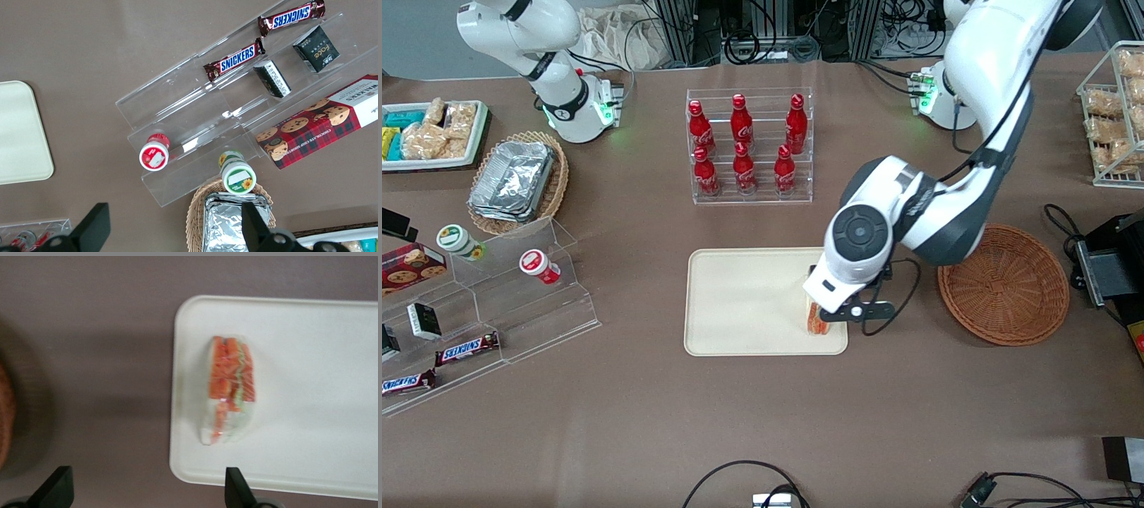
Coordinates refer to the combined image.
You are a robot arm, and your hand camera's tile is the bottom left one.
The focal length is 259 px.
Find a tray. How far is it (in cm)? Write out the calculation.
Pixel: (328, 450)
Edge pixels: (275, 490), (282, 299)
Span in pixels = √((282 − 275)² + (490 − 299)²) = 191 px
Physical span ≈ 27.2 cm
Depth = focal length × physical span ÷ span in pixels = 259 × 27.2 ÷ 191 = 36.9 cm
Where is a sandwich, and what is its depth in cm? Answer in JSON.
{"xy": [229, 390], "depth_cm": 25.5}
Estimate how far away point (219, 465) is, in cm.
38.6
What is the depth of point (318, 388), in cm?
33.7
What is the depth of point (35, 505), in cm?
11.2
